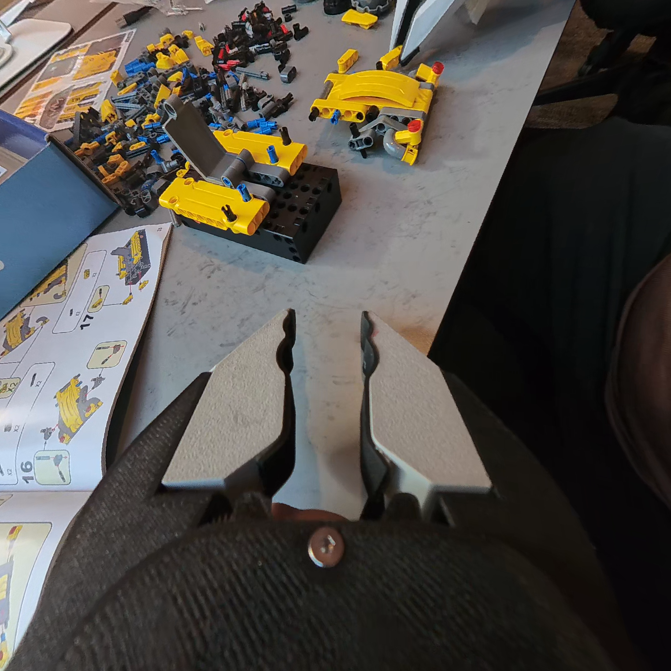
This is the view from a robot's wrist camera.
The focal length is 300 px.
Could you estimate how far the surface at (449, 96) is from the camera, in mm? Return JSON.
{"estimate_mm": 229}
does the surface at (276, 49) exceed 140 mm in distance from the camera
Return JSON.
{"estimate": true}
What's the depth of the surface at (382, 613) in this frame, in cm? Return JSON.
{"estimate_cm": 4.2}
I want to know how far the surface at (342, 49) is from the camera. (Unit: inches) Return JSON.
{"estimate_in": 11.0}
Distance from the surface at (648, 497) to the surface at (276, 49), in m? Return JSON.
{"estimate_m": 0.478}
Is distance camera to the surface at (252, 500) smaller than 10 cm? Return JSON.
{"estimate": true}
